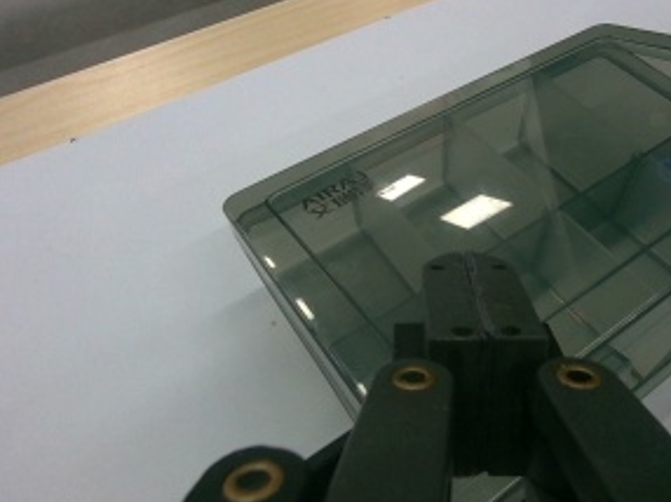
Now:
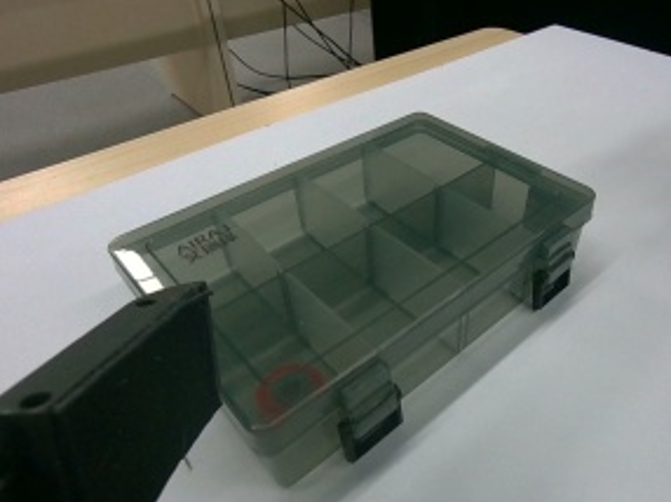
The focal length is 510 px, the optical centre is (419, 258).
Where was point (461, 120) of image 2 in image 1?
[628, 26]
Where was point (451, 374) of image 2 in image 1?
hidden
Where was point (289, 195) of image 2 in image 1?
[437, 141]
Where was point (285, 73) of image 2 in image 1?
out of view
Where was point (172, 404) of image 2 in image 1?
on the gripper
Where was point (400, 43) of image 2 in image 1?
out of view
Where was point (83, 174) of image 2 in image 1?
[173, 66]
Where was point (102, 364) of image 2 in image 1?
on the gripper
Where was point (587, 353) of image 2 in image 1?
out of view
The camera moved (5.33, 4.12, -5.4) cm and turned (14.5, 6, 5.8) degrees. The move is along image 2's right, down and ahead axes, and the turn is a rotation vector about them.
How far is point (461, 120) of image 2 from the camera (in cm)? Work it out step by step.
Match in image 1: (628, 26)
Lens distortion: small
Corrected for the turn = (628, 26) rotated by (-14.5, -6, -5.8) degrees = (539, 158)
Shift in x = 539 - 461 = 78 px
Pixels from centre = 539 - 419 = 120 px
Depth = (focal length * move right - pixels from centre * move ahead) / shift = (510 * 5.33 - 120 * (-5.4)) / 78 = (2718.3 - (-648)) / 78 = 3366.3 / 78 = 43.2 cm
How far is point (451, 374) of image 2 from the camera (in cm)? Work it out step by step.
Match in image 1: hidden, so can't triangulate
Estimated depth: about 22.7 cm
